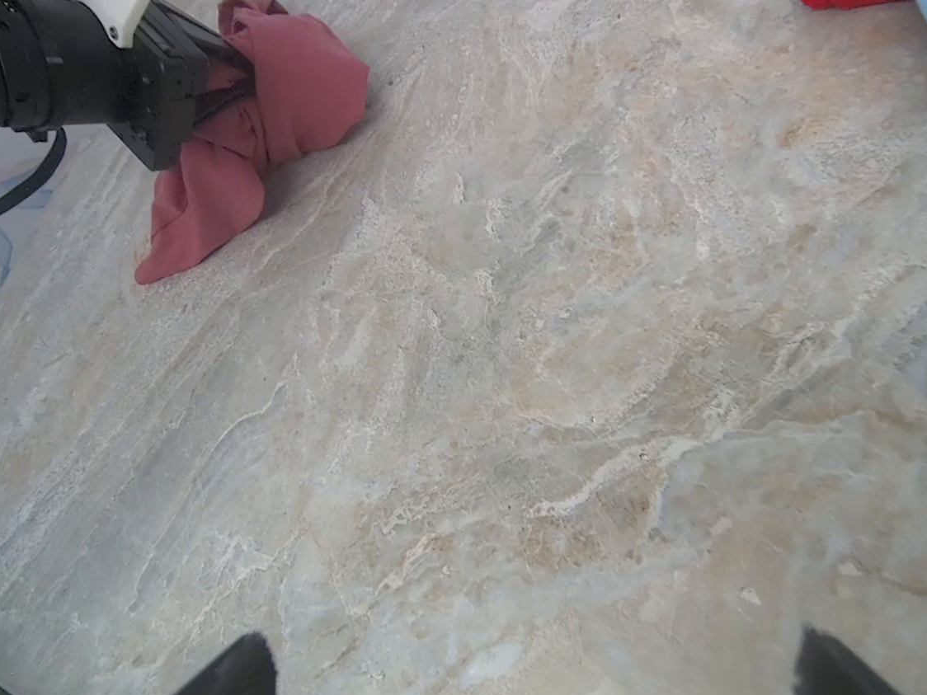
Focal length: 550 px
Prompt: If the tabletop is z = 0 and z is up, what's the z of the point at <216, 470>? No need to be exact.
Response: 0 inches

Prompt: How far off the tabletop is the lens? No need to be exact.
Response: 11 inches

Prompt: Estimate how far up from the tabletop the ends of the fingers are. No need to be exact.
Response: 7 inches

